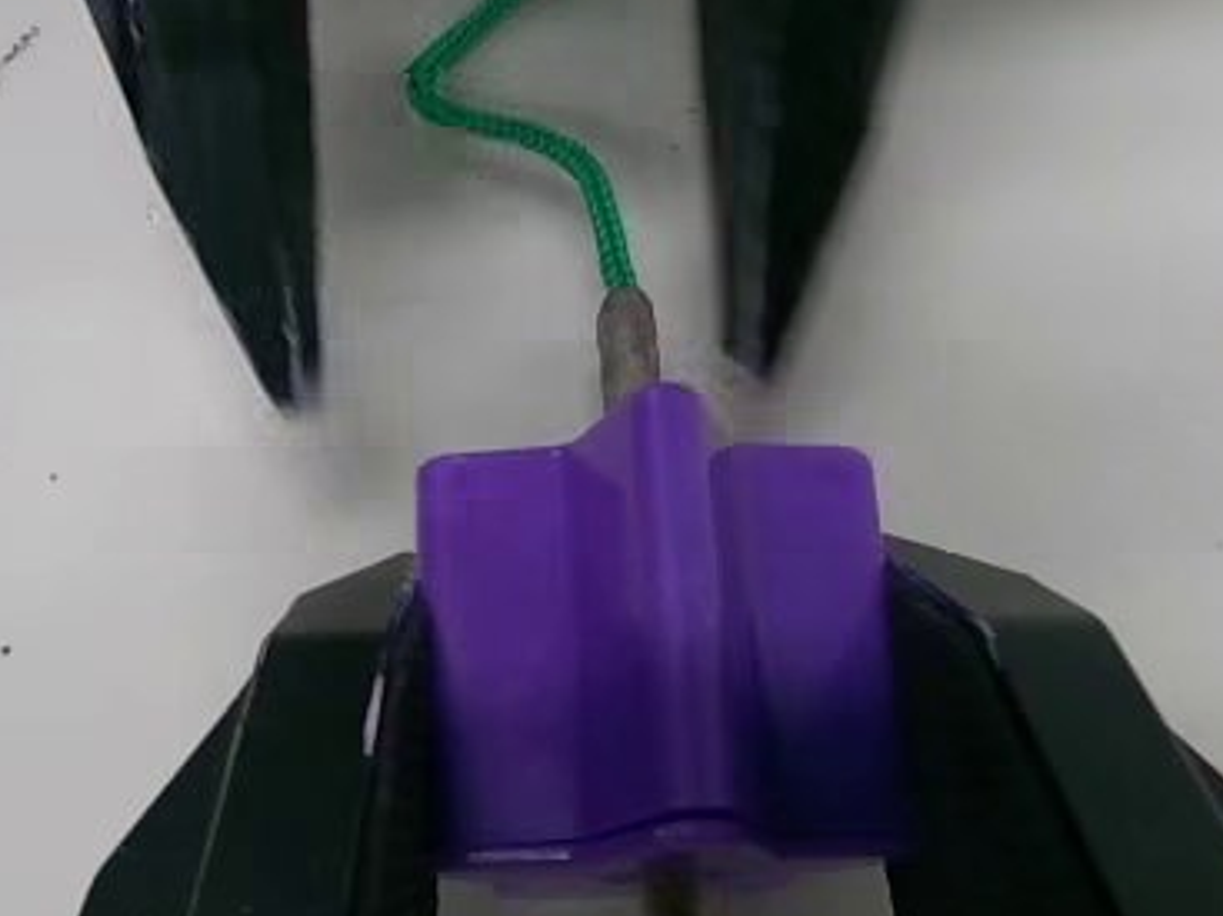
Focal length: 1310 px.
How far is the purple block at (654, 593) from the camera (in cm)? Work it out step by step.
Physical size ≈ 2.8 cm
Edge pixels: (640, 396), (674, 851)
Size in pixels = sqrt((674 - 640)^2 + (851 - 396)^2) = 456 px
Depth = focal length * physical size / size in pixels = 1310 * 2.8 / 456 = 8.0 cm
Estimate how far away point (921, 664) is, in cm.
8.0
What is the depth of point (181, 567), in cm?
10.9
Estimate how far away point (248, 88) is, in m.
0.088
